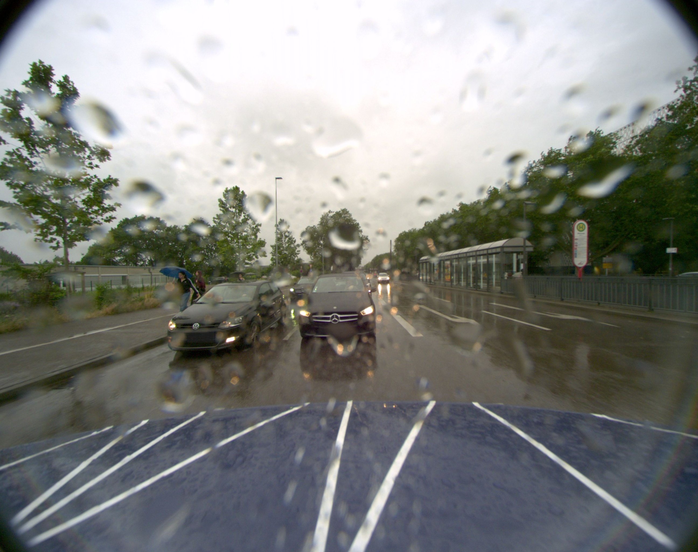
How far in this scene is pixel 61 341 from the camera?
6027 millimetres

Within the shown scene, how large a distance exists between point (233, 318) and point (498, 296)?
42.9 ft

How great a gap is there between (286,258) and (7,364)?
28639 millimetres

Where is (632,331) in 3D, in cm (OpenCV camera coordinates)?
(829, 153, 721)

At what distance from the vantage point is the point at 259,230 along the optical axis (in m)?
20.9

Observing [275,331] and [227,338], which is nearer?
[227,338]

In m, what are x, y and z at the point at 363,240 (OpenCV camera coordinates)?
(3.44, -10.12, 65.55)

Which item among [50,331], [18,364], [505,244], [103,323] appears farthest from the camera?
[505,244]

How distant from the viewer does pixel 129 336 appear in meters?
6.50

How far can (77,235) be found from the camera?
327 inches

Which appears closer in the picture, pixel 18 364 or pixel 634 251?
pixel 18 364

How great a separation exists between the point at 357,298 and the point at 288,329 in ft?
9.45

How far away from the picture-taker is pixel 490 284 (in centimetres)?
1482

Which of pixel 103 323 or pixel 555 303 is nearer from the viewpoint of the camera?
pixel 103 323

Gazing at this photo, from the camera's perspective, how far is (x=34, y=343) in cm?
571

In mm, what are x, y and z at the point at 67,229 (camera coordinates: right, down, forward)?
(-10441, -1811, 9056)

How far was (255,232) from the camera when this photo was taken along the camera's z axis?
21.1 m

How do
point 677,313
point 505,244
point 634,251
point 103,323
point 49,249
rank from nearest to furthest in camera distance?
1. point 677,313
2. point 103,323
3. point 49,249
4. point 505,244
5. point 634,251

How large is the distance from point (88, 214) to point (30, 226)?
1.44 m

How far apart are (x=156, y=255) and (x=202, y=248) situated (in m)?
16.9

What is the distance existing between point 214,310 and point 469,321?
710cm

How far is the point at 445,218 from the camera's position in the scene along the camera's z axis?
199ft

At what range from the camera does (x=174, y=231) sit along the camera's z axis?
2343 inches
